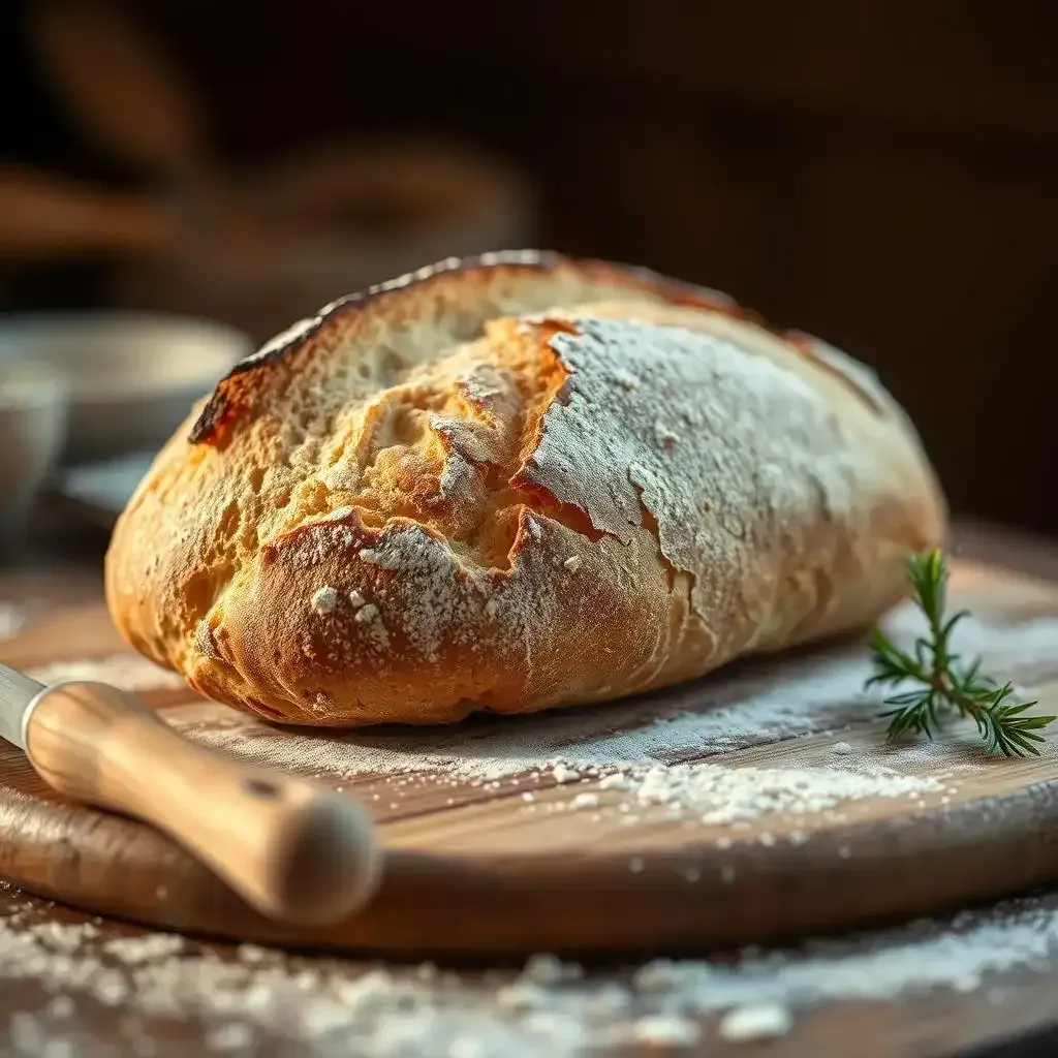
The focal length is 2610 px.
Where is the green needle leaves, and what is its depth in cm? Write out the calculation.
Pixel: (946, 675)
Endpoints: (909, 559), (1004, 755)
Apparent size = √((1004 - 909)² + (755 - 559)²) = 218 px
Real size ≈ 5.9 cm
Depth = focal length × real size / apparent size = 2610 × 5.9 / 218 = 70.6 cm
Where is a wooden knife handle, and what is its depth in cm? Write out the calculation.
Pixel: (210, 802)
Endpoints: (32, 710), (371, 891)
Apparent size = √((371 - 32)² + (891 - 710)²) = 384 px
Real size ≈ 8.3 cm
Depth = focal length × real size / apparent size = 2610 × 8.3 / 384 = 56.4 cm
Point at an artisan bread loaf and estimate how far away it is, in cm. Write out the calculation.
Pixel: (519, 499)
Endpoints: (113, 550), (919, 448)
Apparent size = √((919 - 113)² + (550 - 448)²) = 812 px
Real size ≈ 21.7 cm
Depth = focal length × real size / apparent size = 2610 × 21.7 / 812 = 69.8 cm
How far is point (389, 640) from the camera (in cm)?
65.1
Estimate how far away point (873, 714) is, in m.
0.70
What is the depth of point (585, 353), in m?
0.71
